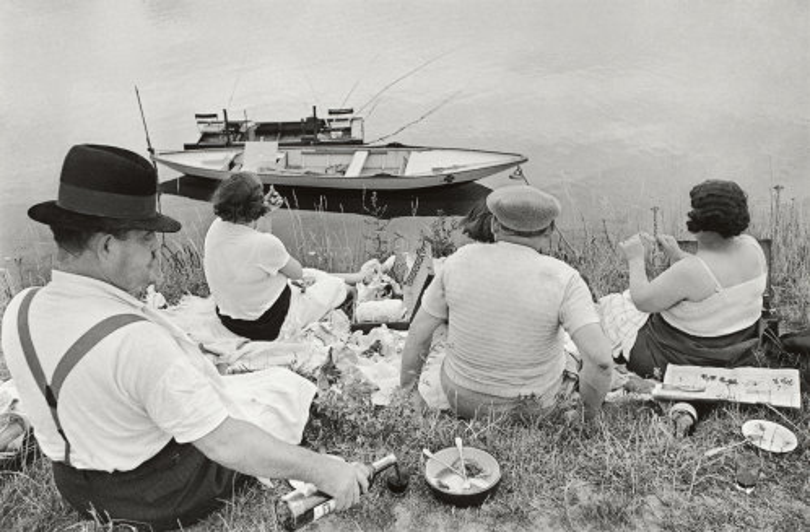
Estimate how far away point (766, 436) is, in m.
3.09
